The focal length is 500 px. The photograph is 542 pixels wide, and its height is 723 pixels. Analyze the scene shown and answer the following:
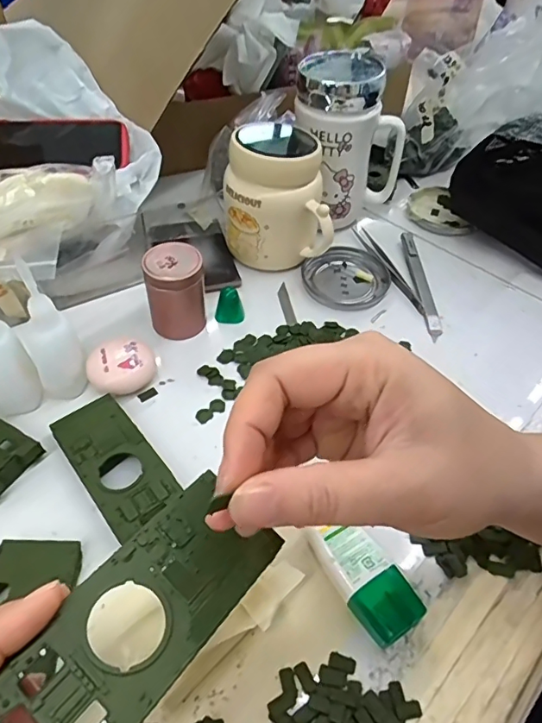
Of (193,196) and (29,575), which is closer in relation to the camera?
(29,575)

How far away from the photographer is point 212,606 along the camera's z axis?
0.183 meters

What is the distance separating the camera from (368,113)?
1.420 feet

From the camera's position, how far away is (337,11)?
773 mm

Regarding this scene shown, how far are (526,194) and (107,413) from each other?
0.404 meters

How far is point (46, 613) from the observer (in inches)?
6.22

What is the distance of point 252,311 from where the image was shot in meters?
0.434

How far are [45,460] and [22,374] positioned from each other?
6.0 cm

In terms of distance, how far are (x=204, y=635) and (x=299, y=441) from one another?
0.263 feet

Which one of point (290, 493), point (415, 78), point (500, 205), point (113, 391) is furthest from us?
point (415, 78)

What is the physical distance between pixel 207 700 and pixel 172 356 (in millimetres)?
232

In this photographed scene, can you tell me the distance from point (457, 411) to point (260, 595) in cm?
14.8

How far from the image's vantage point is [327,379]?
17.2 cm

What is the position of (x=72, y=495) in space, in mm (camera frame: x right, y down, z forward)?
(-126, 85, 318)

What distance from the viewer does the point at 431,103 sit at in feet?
1.735

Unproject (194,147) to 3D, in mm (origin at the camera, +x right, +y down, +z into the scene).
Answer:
(-87, -244, 570)

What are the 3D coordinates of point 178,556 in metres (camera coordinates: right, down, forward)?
(-0.035, 0.074, 0.189)

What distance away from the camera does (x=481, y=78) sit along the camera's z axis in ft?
1.860

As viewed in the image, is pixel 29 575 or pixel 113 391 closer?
pixel 29 575

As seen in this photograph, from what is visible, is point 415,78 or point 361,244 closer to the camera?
point 361,244

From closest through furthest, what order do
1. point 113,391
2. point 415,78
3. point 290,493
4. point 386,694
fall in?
point 290,493 → point 386,694 → point 113,391 → point 415,78

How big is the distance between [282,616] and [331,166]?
1.199 ft

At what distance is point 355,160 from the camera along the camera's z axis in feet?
1.492
